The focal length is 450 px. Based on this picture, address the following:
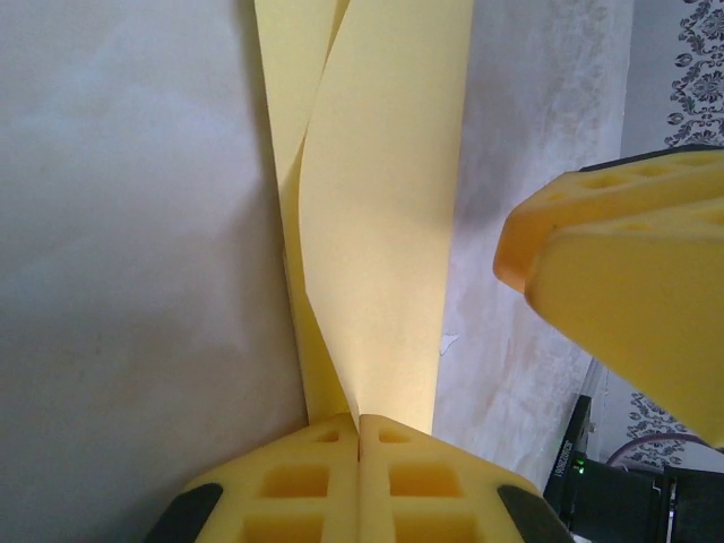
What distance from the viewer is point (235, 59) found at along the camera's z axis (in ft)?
0.222

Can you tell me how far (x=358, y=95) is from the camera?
8.9 centimetres

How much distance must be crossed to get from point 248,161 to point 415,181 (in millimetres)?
52

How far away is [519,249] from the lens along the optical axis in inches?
3.80

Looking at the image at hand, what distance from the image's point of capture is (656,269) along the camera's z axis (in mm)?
67

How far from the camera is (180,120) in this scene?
6.1 cm

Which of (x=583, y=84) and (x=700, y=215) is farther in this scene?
(x=583, y=84)

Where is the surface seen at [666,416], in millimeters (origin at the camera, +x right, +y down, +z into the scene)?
(435, 197, 613)

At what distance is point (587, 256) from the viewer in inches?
2.88

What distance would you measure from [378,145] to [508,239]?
0.035 metres

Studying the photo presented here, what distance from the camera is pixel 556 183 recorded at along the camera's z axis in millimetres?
110

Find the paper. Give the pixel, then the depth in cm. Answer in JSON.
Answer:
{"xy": [379, 226], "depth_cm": 10.1}

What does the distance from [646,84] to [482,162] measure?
47.4cm

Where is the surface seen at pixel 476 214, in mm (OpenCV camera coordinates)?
(43, -21, 155)

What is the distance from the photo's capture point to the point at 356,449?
7.5 centimetres

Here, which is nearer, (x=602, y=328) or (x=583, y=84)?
(x=602, y=328)

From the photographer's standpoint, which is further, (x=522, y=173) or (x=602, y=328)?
(x=522, y=173)

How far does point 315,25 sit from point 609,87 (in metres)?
0.370
